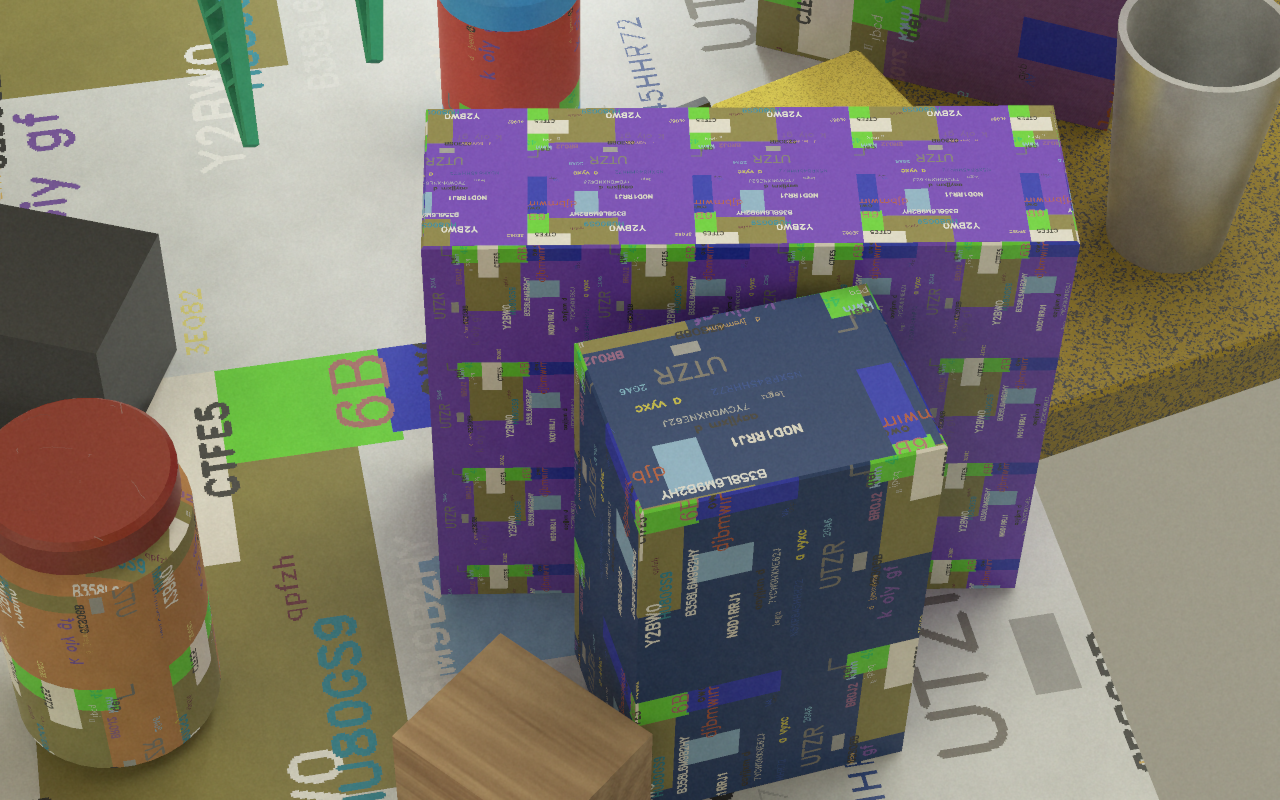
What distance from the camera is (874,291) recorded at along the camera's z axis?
0.84 m

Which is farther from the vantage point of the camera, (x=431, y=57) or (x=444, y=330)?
(x=431, y=57)

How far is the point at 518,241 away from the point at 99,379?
0.20 metres

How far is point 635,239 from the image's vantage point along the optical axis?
82.9 centimetres

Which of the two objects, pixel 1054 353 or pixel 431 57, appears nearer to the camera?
pixel 1054 353

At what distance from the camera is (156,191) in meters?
1.08

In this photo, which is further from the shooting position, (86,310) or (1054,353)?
(86,310)

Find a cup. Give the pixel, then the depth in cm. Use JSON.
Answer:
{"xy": [1187, 127], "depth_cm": 99.7}

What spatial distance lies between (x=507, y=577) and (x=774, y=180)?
0.18 meters

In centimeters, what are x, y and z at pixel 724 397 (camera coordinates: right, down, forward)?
(2.5, -0.1, 80.6)

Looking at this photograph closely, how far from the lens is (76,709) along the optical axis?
869 mm

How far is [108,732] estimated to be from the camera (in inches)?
34.57

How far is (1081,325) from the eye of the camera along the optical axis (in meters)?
1.04

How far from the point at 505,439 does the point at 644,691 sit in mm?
101

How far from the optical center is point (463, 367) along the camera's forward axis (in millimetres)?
864

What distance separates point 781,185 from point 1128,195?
0.24m

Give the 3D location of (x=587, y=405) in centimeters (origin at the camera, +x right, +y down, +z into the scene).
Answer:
(-1.6, 0.2, 82.0)

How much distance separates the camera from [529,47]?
3.439ft
